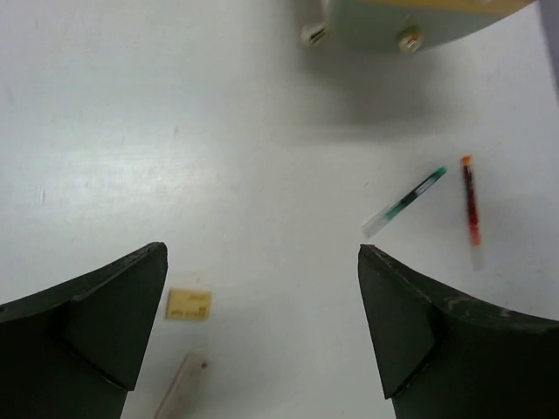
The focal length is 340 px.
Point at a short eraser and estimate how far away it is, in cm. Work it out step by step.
Pixel: (189, 304)
Edge pixels: (167, 303), (209, 306)
Apparent size = sqrt((209 - 167)**2 + (306 - 303)**2) = 42 px
Physical size ~ 3.3 cm
Depth = focal length * physical size / apparent size = 340 * 3.3 / 42 = 26.7 cm
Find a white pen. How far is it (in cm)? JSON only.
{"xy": [404, 202], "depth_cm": 38.0}
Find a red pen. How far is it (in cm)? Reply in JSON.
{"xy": [472, 205], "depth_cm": 42.4}
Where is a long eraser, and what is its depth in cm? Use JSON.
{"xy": [182, 393], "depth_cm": 26.1}
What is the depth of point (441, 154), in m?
0.420
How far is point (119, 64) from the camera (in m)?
0.279
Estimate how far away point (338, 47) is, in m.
0.373
